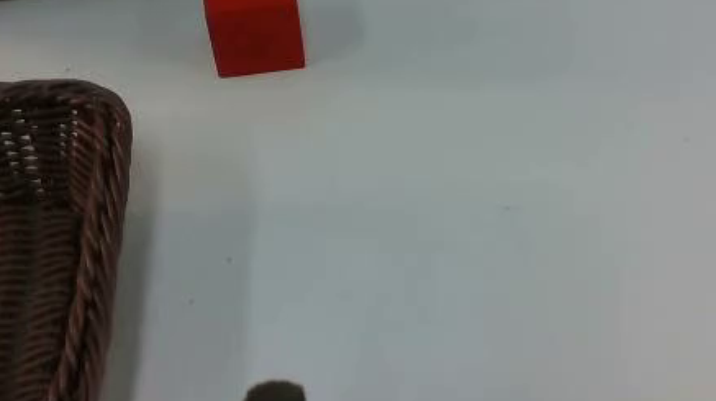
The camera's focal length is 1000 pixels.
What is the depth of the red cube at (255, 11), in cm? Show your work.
True size ≈ 4.8 cm
Edges: (206, 18), (297, 6)
Apparent size = sqrt((297 - 206)^2 + (18 - 6)^2) = 92 px
Distance from the camera = focal length * true size / apparent size = 1000 * 4.8 / 92 = 52.2 cm
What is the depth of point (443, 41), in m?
0.568
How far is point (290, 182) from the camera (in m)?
0.506
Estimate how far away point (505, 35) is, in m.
0.568
